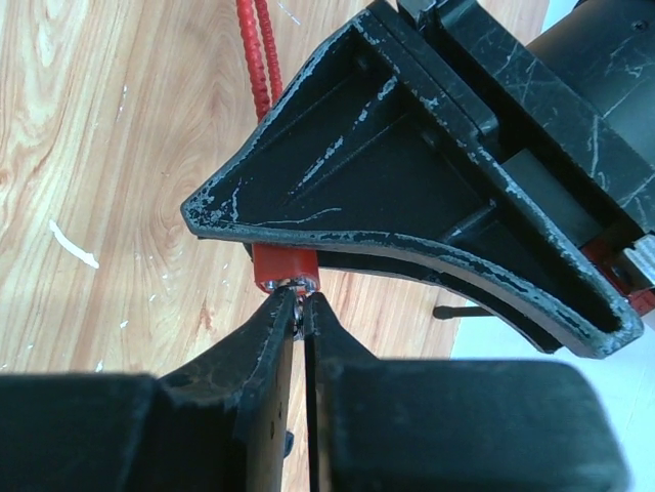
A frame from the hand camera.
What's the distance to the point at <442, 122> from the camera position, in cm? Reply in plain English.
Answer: The camera is separated from the point at <442, 122> by 10 centimeters.
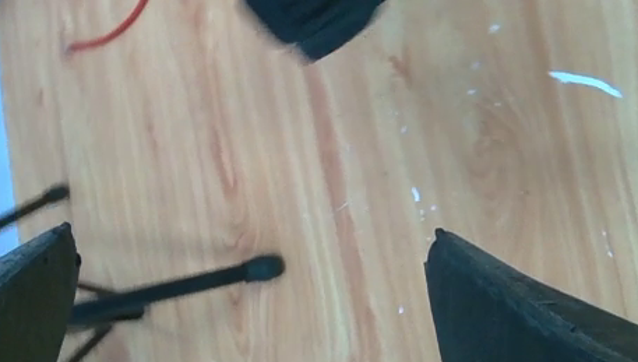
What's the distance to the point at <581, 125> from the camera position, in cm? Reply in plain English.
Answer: The camera is separated from the point at <581, 125> by 31 centimeters.
